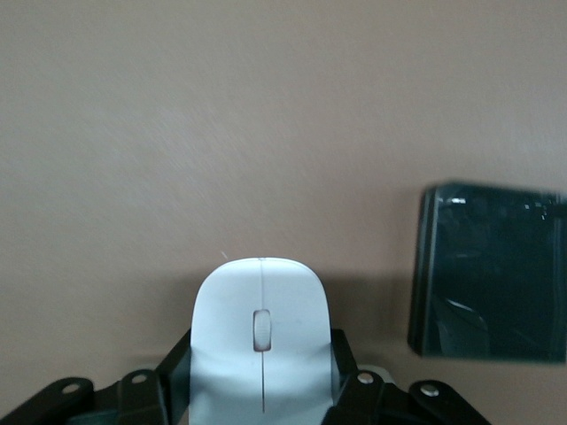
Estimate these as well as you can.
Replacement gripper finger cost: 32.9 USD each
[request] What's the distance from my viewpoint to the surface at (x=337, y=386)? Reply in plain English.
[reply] 5.0 inches from the camera.
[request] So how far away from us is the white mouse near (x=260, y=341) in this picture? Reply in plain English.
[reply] 5.5 inches from the camera.
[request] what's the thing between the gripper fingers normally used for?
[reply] It's a computer mouse, used to move a cursor and click on things on a screen.
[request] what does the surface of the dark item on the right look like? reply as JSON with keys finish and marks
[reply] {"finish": "glossy", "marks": "light reflections"}
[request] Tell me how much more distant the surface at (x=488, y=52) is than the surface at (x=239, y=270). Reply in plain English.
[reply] By about 1.3 inches.
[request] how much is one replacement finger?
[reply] 32.9 USD
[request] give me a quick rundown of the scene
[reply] A white computer mouse sits at the bottom centre, between two black gripper fingers. To the right is a dark, glossy rectangular object, partly cut off by the frame. Both are on a plain beige-grey surface with soft shadows.
